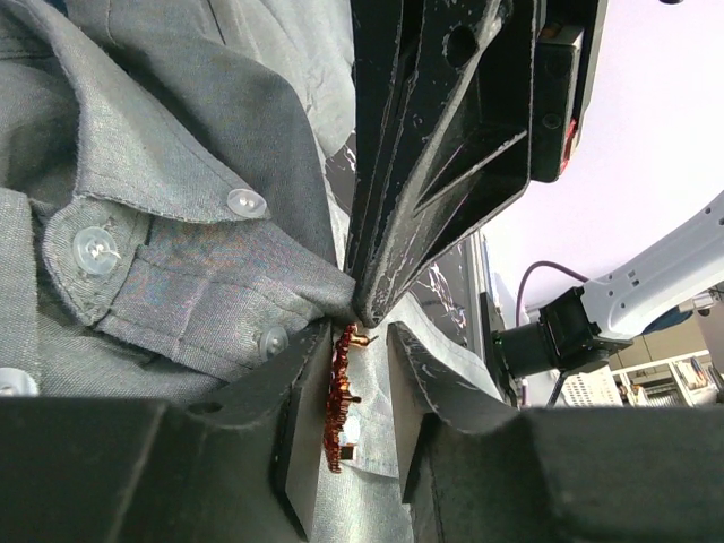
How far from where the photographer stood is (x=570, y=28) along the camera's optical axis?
0.407ft

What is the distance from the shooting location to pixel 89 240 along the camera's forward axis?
105 millimetres

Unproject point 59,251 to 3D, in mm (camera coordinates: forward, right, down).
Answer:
(99, -69, -5)

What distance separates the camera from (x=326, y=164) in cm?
35.3

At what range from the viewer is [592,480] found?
0.031 metres

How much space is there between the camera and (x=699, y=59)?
0.600 metres

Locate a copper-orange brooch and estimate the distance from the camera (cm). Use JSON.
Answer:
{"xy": [337, 396], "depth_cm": 13.5}

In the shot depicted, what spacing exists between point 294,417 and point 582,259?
0.879 metres

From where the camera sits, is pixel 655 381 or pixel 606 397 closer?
pixel 606 397

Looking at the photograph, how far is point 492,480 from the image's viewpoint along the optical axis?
0.044 m

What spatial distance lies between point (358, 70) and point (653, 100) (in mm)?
701

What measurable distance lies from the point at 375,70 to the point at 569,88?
5.8 cm

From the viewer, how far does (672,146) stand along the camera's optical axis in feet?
2.237

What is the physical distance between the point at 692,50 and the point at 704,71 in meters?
0.038

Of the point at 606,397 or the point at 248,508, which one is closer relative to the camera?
the point at 248,508

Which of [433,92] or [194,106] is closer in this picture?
[433,92]

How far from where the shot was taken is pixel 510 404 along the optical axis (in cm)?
52.4

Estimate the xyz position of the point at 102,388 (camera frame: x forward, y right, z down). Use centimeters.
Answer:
(10.1, -6.0, 2.6)
